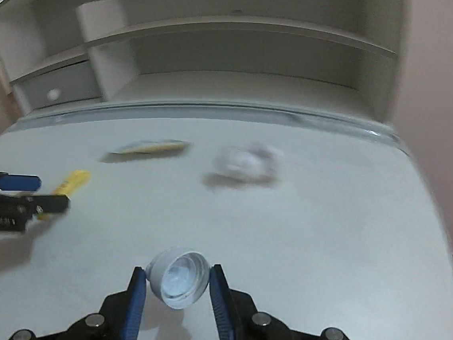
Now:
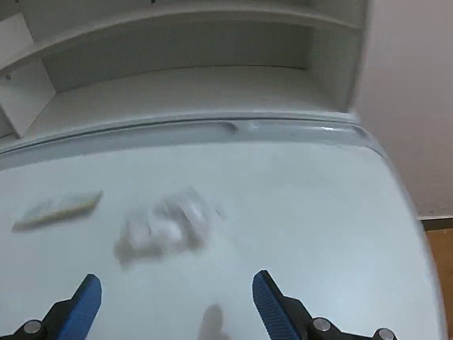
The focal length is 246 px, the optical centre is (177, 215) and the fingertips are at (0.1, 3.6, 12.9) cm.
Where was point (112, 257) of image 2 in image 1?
[199, 184]
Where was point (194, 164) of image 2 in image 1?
[266, 135]
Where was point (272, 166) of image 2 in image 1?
[325, 146]
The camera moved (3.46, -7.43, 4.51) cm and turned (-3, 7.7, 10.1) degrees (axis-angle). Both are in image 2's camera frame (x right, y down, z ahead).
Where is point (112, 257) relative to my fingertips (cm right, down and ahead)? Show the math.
Match in image 1: (199, 184)
Lens distortion: small
With the camera's turn undone = (199, 184) rotated by (3, -7.7, -10.1) degrees = (159, 170)
Shift in y = 170 − 257 = -87 px
Pixels from centre = 170 − 215 = -45 px
Depth = (focal length × move down − pixels from centre × move ahead) ÷ shift = (246 × (-7.43) − (-45) × 4.51) ÷ (-87) = (-1827.78 − (-202.95)) ÷ (-87) = -1624.83 ÷ (-87) = 18.7 cm
Right of the camera ≈ -5.2 cm
Down from the camera ≈ 3.3 cm
From the fingertips = (right, down, depth) − fingertips = (-5.2, 3.3, 18.7) − (0.1, 3.6, 12.9) = (-5.3, -0.3, 5.8) cm
Between the fingers? no
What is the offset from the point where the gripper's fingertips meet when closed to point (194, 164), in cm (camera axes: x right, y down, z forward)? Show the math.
Match in image 1: (266, 135)
Lens distortion: too large to triangulate
Depth by eye ≈ 22.5 cm
Right of the camera = (x − centre x) × depth ÷ focal length = (194 − 177) × 22.5 ÷ 246 = 1.6 cm
Down from the camera = (y − centre y) × depth ÷ focal length = (164 − 215) × 22.5 ÷ 246 = -4.7 cm
From the fingertips = (right, down, depth) − fingertips = (1.6, -4.7, 22.5) − (0.1, 3.6, 12.9) = (1.5, -8.3, 9.6) cm
Between the fingers? no
